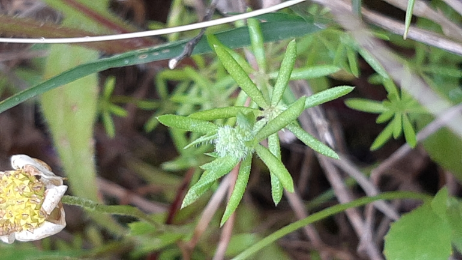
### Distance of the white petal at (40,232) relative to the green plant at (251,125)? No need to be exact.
5 cm

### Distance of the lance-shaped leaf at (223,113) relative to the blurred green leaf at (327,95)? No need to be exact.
2 cm

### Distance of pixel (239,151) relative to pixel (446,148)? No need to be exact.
8 cm

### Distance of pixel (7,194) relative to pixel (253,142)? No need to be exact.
5 cm

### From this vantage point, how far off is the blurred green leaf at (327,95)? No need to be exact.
15 cm

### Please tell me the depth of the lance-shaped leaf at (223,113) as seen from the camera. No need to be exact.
15 cm

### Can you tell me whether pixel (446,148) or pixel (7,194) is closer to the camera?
pixel (7,194)

